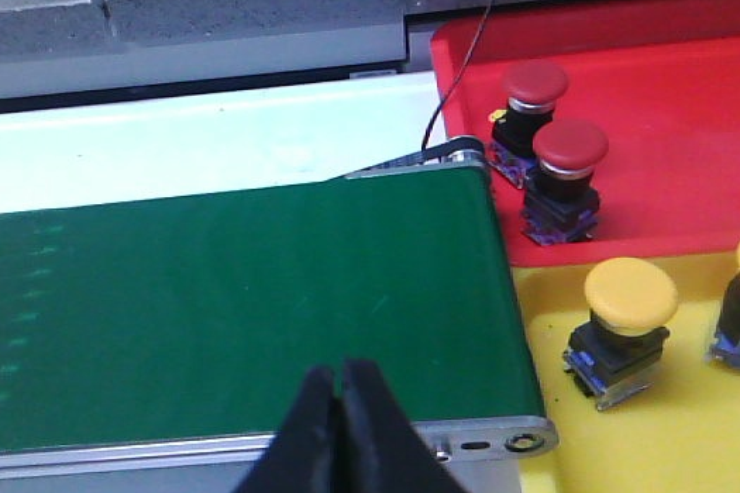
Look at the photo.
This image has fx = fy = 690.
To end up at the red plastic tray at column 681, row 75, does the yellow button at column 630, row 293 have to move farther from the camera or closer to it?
farther
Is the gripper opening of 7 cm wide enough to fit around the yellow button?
yes
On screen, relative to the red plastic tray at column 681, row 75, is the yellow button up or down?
down
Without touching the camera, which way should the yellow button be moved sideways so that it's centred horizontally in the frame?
left
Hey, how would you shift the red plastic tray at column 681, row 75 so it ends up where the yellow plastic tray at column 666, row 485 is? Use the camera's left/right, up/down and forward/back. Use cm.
left 10.3 cm / down 22.7 cm / back 19.6 cm
